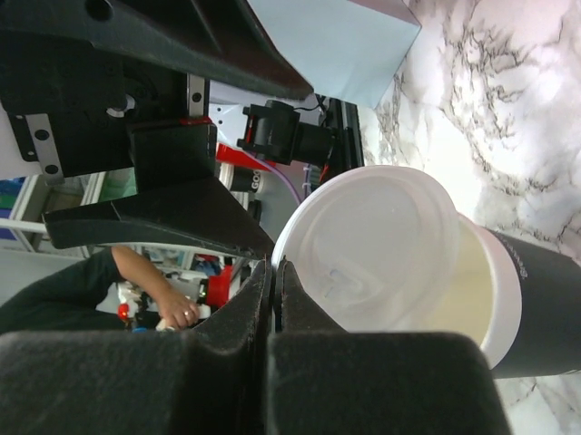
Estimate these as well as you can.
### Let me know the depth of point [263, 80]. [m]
0.133

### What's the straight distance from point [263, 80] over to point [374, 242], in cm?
8.2

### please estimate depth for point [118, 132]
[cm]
19.9

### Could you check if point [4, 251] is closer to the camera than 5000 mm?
Yep

